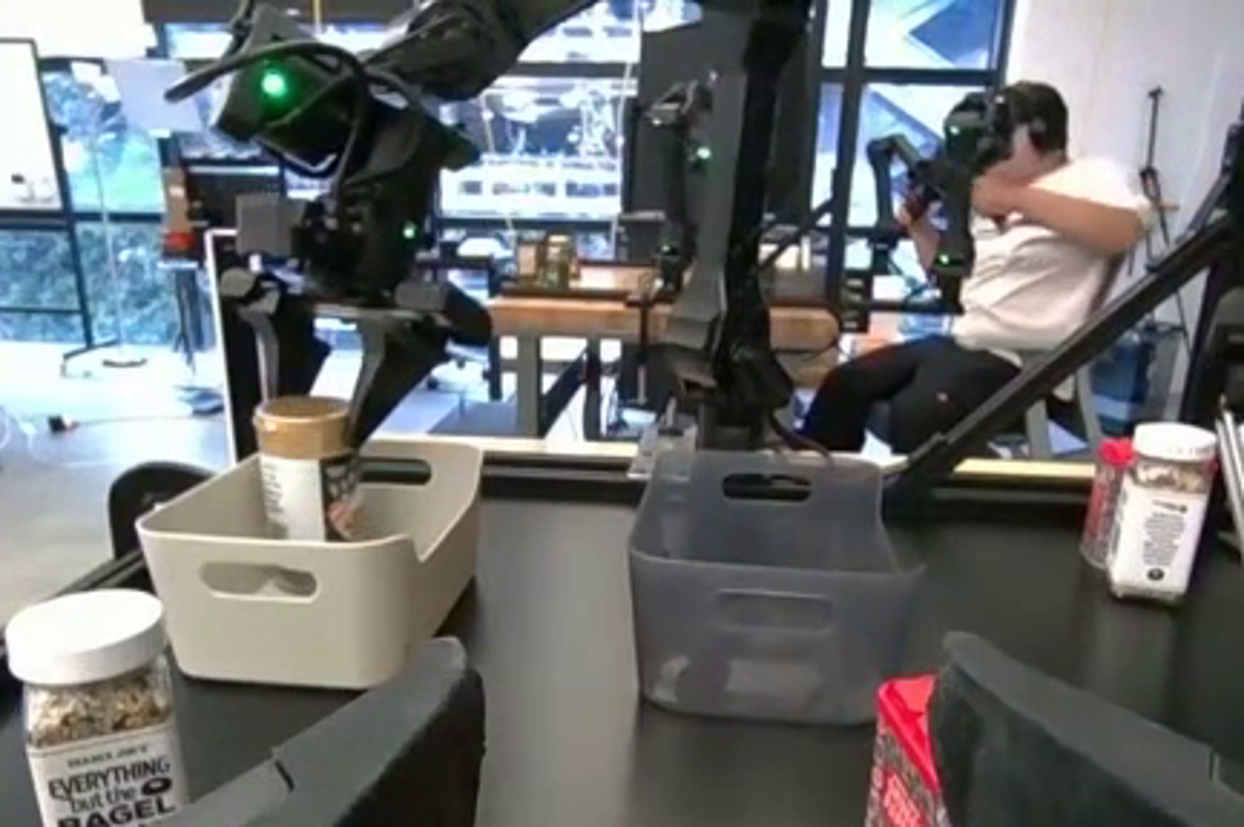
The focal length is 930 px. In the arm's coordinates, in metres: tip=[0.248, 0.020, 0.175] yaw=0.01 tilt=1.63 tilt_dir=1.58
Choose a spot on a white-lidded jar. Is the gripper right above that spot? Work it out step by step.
White-lidded jar: pixel (93, 716)
Where the gripper would land: below the picture
Error right in the picture: about -0.198 m
Error up in the picture: about 0.199 m
Picture right, in the arm's axes = (cos(yaw), sin(yaw)) = (cos(0.01), sin(0.01)) = (1.000, 0.010)
Picture up, in the arm's axes = (-sin(yaw), cos(yaw)) = (-0.010, 1.000)
Move = error right * picture right + error up * picture up = -0.198 * (1.000, 0.010) + 0.199 * (-0.010, 1.000) = (-0.200, 0.197) m
Target = tip + move = (0.248, 0.020) + (-0.200, 0.197) = (0.048, 0.217) m
Distance to move = sqrt((-0.200)^2 + 0.197^2) = 0.281 m
Lined up (within 0.02 m)? 0.281 >= 0.02, so no
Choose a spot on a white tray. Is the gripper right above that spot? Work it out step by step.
White tray: pixel (311, 561)
Where the gripper would land: below the picture
Error right in the picture: about -0.164 m
Error up in the picture: about 0.342 m
Picture right, in the arm's axes = (cos(yaw), sin(yaw)) = (cos(0.01), sin(0.01)) = (1.000, 0.010)
Picture up, in the arm's axes = (-sin(yaw), cos(yaw)) = (-0.010, 1.000)
Move = error right * picture right + error up * picture up = -0.164 * (1.000, 0.010) + 0.342 * (-0.010, 1.000) = (-0.167, 0.340) m
Target = tip + move = (0.248, 0.020) + (-0.167, 0.340) = (0.081, 0.360) m
Distance to move = sqrt((-0.167)^2 + 0.340^2) = 0.379 m
Lined up (within 0.02 m)? 0.379 >= 0.02, so no
